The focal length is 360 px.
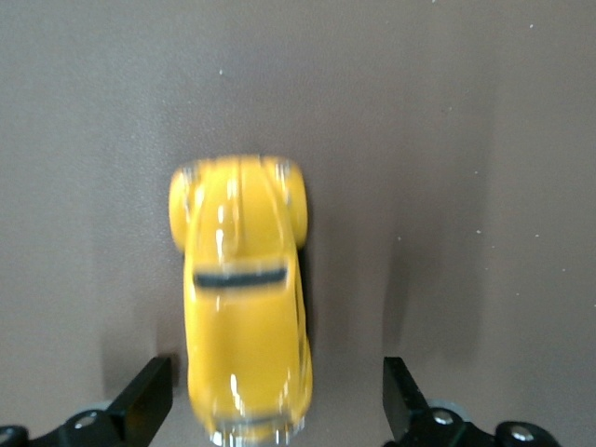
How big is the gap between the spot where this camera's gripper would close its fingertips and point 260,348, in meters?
0.052

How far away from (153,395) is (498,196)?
6.29 inches

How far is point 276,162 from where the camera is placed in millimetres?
140

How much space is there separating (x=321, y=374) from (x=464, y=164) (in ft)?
0.352

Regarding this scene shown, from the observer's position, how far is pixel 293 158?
141 millimetres

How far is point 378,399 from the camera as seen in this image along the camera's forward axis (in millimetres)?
158

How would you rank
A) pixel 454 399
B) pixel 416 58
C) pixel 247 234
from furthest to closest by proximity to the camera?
1. pixel 454 399
2. pixel 416 58
3. pixel 247 234

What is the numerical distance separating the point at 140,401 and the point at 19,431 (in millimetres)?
32

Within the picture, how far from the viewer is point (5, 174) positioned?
0.129m

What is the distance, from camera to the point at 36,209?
0.132 meters

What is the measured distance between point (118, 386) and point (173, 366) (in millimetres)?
23

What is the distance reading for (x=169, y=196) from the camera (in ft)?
0.450

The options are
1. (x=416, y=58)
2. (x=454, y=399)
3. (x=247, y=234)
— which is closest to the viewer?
(x=247, y=234)

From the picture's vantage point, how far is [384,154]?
0.477 ft

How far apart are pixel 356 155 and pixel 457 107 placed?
4.7 centimetres

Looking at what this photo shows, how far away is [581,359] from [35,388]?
237 millimetres

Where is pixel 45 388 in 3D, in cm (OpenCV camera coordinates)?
(-10.0, 6.3, 14.0)

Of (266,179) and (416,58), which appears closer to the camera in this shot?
(266,179)

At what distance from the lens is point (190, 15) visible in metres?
0.130

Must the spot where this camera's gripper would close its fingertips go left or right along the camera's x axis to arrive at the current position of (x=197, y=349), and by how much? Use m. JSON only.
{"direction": "left", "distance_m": 0.023}

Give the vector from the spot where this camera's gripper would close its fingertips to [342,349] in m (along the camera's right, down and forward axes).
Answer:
(0.028, -0.010, -0.011)

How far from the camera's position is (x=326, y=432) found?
157mm

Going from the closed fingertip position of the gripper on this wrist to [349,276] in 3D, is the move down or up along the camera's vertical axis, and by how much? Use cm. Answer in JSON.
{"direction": "up", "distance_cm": 4.2}

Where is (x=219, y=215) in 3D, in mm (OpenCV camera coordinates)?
(-26, -4, 115)

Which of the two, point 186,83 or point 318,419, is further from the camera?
point 318,419

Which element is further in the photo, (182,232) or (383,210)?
(383,210)

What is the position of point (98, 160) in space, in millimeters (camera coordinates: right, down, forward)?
(-75, -25, 133)
